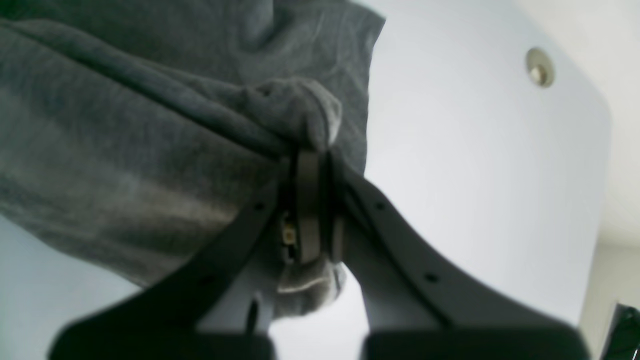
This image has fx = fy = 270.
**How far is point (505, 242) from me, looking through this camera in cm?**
I'd estimate 37 cm.

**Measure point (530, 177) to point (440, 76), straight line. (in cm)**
The distance is about 21 cm.

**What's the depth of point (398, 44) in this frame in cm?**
31 cm.

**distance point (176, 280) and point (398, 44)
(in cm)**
Roughly 33 cm in a straight line.

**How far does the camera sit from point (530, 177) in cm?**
It's about 40 cm away.

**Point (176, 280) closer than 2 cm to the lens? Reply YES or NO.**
NO

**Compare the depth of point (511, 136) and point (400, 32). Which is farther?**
Point (511, 136), by depth.

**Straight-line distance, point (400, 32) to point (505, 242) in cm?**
They're about 31 cm apart.

